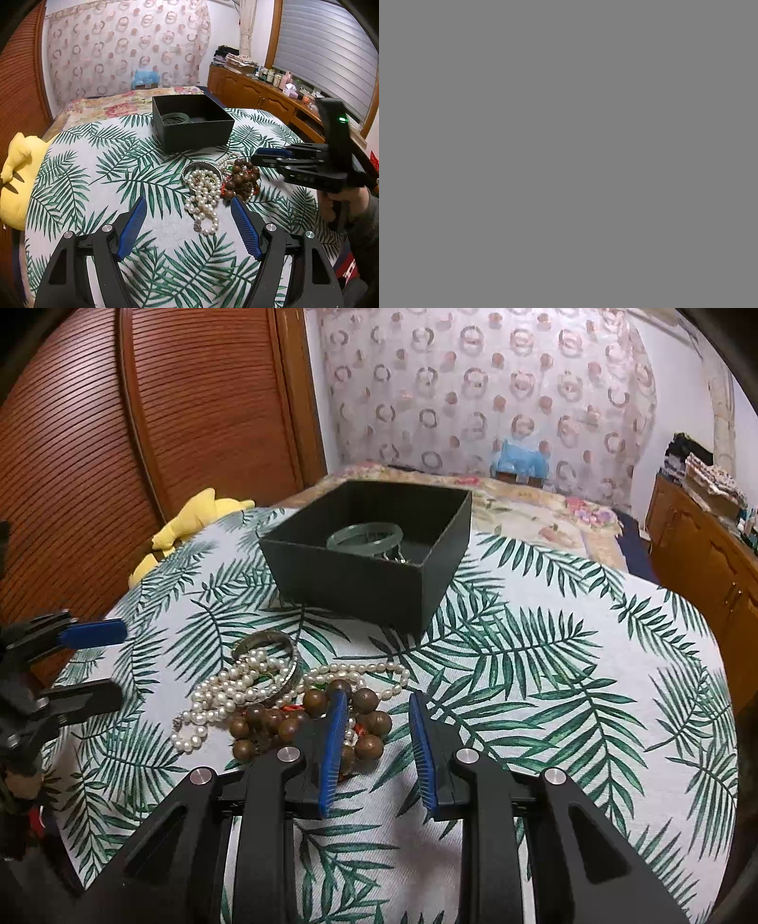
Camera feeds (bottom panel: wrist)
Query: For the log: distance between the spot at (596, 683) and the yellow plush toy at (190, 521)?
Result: 79.9 cm
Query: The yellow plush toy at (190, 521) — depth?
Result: 57.9 cm
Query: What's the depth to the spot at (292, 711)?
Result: 14.8 cm
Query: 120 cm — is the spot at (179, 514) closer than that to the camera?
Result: Yes
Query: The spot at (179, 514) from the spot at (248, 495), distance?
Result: 51.7 cm
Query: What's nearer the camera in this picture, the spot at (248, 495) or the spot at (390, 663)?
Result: The spot at (390, 663)
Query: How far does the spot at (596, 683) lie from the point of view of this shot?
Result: 14.6 cm
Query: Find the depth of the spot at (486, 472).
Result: 169.0 cm
